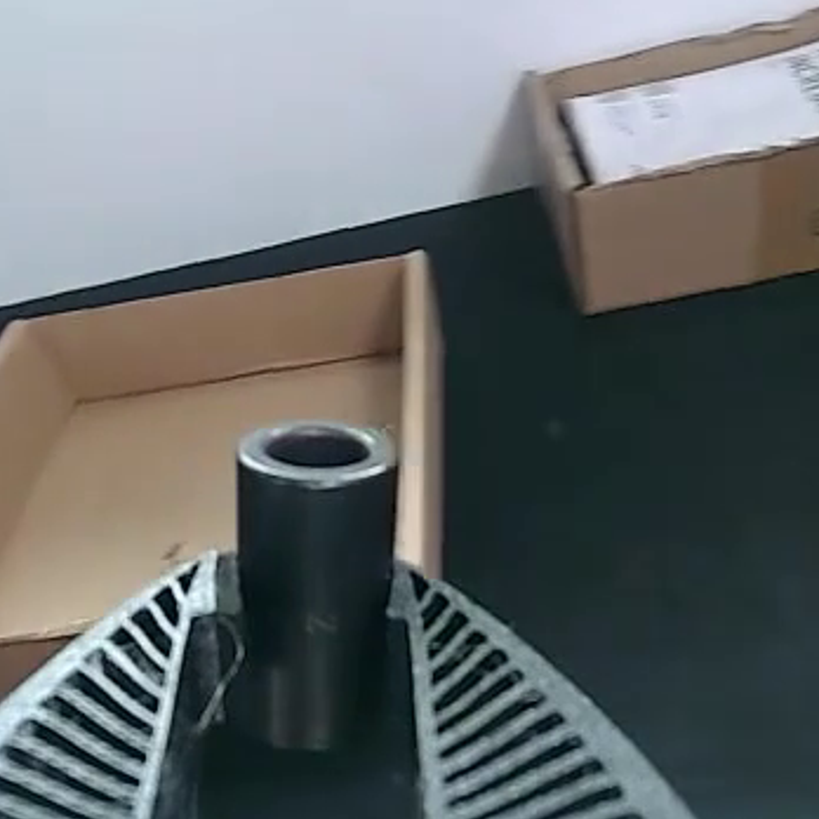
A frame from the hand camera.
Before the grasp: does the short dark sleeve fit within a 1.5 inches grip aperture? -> yes
